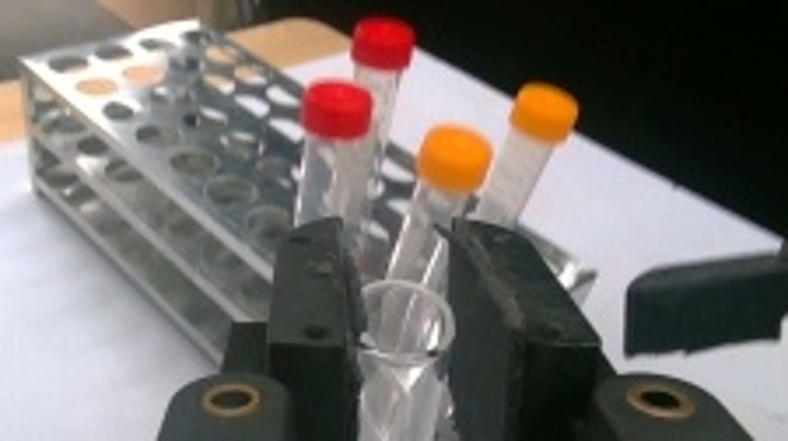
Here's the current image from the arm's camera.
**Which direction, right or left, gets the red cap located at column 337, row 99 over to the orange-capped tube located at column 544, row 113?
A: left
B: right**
B

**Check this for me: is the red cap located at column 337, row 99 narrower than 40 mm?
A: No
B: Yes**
B

